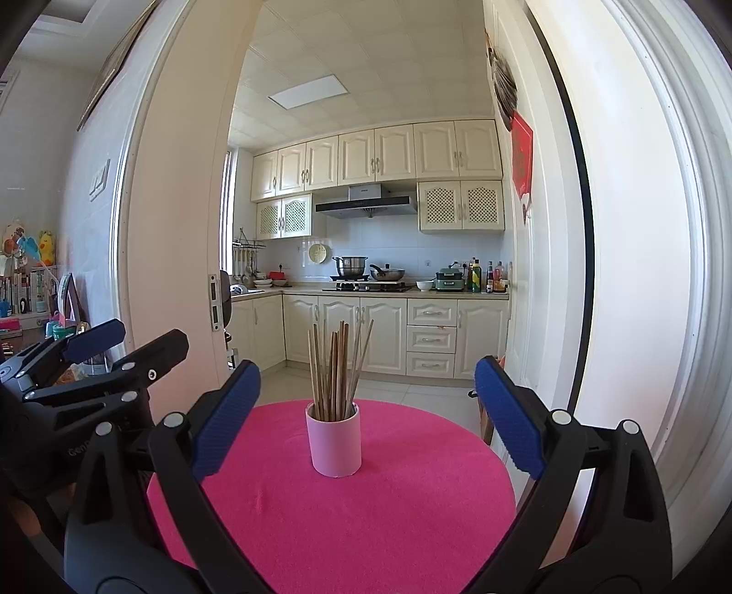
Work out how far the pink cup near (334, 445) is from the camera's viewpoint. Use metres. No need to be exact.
0.35 metres

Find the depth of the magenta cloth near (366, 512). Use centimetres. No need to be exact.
28 centimetres

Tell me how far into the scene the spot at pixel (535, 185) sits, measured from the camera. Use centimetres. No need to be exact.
62 centimetres

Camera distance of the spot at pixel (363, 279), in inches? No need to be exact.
104 inches

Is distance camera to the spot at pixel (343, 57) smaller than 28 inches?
no

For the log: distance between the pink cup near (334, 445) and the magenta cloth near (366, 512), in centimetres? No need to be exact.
11 centimetres

